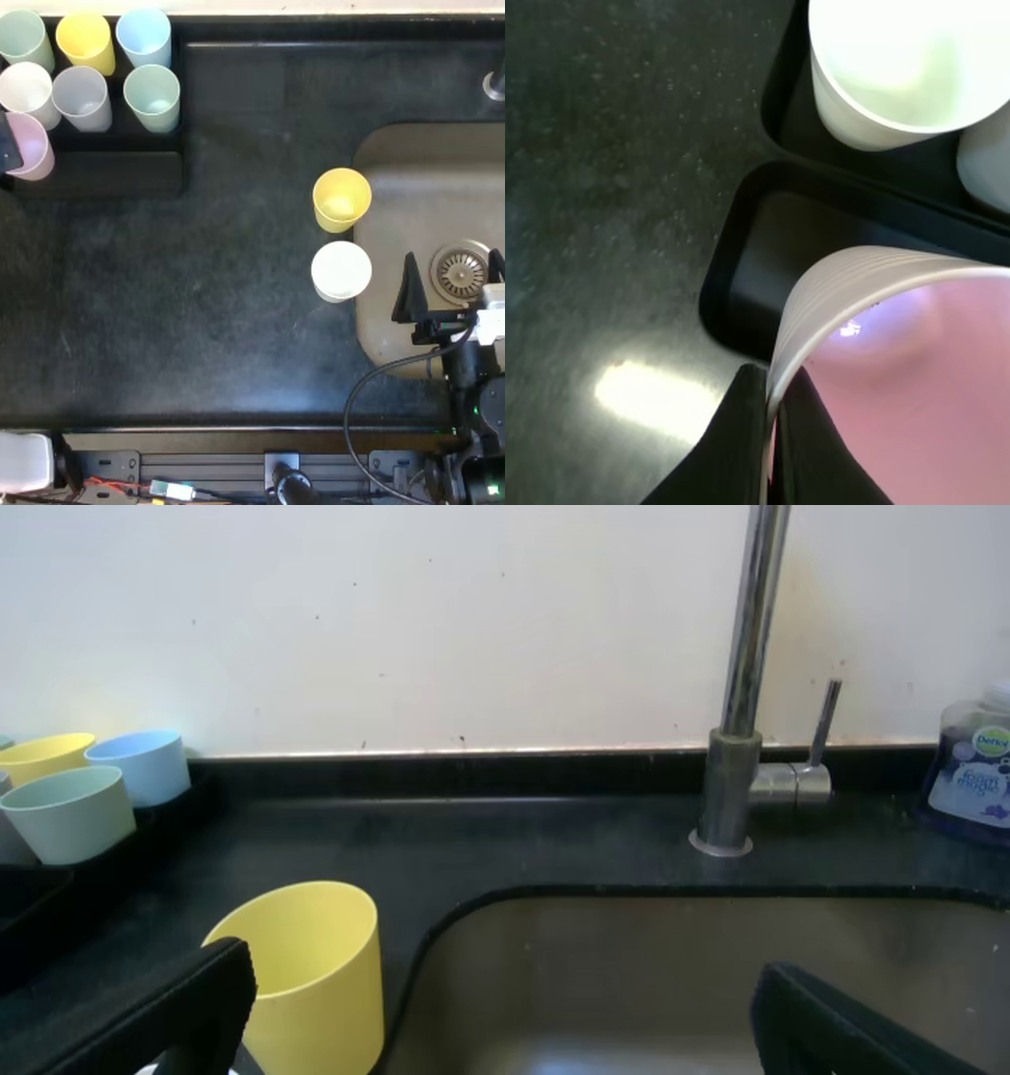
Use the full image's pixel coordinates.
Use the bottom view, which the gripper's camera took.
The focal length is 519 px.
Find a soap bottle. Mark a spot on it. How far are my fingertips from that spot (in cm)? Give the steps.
Where the fingertips would meet: pixel (503, 979), depth ≈ 9.7 cm
Soap bottle: pixel (971, 765), depth ≈ 40.1 cm
Forward = object depth − fingertip depth = 40.1 − 9.7 = 30.4 cm
Right of the fingertips ≈ 36.6 cm
Down from the fingertips ≈ -5.8 cm
Distance = √(forward² + right² + down²) = √(30.4² + 36.6² + (-5.8)²) = 47.9 cm
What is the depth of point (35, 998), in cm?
31.5
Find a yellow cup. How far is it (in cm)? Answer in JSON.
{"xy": [300, 964], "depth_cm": 26.4}
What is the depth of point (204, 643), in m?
0.483
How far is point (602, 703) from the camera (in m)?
0.482
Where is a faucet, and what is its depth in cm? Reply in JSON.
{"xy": [749, 679], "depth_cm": 36.7}
